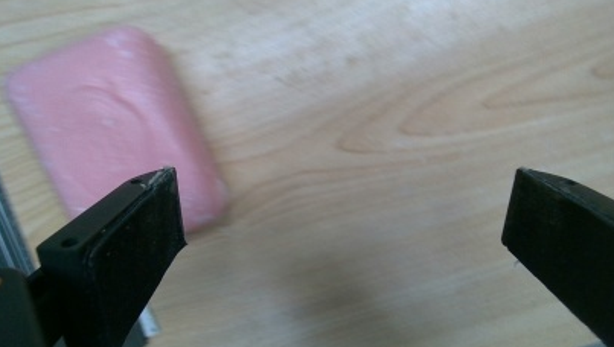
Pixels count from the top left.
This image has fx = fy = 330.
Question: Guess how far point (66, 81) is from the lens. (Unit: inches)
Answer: 4.4 inches

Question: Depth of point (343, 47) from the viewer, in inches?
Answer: 5.6 inches

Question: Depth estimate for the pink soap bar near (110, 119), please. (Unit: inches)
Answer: 4.4 inches

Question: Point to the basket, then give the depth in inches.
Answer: No basket in this image

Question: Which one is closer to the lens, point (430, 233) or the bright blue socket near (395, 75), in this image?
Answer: Can't see any bright blue socket

